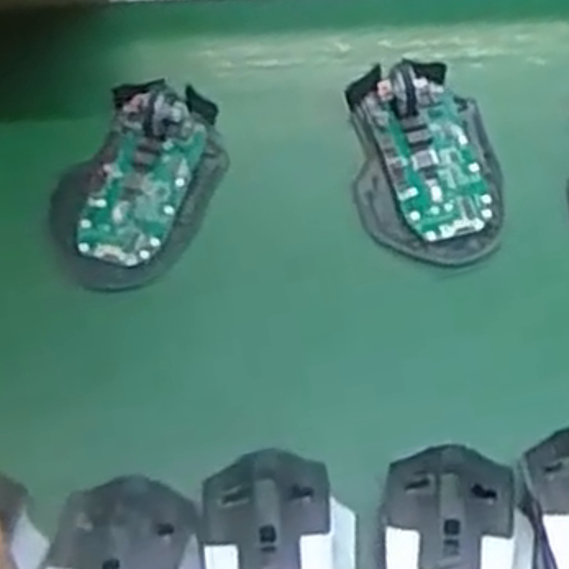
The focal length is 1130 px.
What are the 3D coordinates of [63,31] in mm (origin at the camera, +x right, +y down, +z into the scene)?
(-125, -142, 631)

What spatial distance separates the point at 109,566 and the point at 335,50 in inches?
12.02

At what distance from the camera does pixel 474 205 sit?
0.56 m

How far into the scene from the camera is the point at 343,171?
62.0 cm

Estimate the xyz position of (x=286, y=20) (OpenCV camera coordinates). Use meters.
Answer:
(0.001, -0.150, 0.633)

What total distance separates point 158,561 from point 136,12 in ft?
1.03

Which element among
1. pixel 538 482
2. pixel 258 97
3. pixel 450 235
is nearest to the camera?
pixel 538 482

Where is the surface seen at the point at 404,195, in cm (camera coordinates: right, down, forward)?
(6.1, -4.5, 57.1)

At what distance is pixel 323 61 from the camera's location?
0.62 m

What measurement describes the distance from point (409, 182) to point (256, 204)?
0.304 feet

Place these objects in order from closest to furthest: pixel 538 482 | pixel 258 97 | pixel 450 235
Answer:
pixel 538 482, pixel 450 235, pixel 258 97

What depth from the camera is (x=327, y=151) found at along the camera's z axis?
61.8 cm

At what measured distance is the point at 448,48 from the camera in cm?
62.1

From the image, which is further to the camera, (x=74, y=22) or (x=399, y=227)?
(x=74, y=22)

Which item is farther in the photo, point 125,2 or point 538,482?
point 125,2

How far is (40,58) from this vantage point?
2.064 feet

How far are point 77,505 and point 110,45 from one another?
267mm

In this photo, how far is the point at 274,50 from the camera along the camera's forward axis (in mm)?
624

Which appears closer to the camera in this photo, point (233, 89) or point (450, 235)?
point (450, 235)

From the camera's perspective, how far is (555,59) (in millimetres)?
619

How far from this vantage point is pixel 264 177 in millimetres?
619

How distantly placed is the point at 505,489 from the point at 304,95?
9.50 inches
